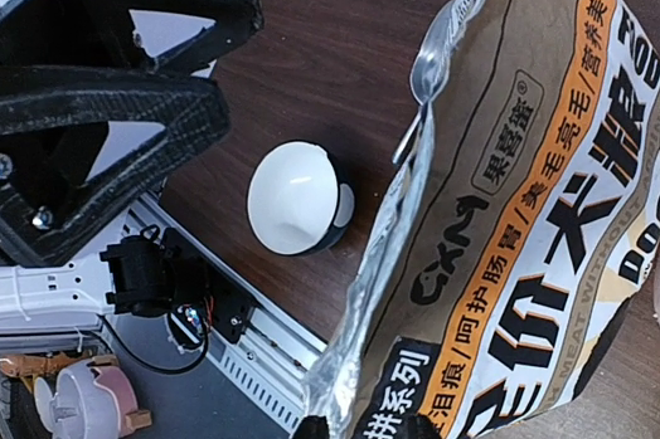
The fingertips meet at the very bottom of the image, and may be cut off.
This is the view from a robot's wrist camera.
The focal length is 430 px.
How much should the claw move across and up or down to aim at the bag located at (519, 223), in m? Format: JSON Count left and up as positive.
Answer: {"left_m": -0.055, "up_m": 0.022}
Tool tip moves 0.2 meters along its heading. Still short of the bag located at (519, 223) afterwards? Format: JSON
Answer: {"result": false}
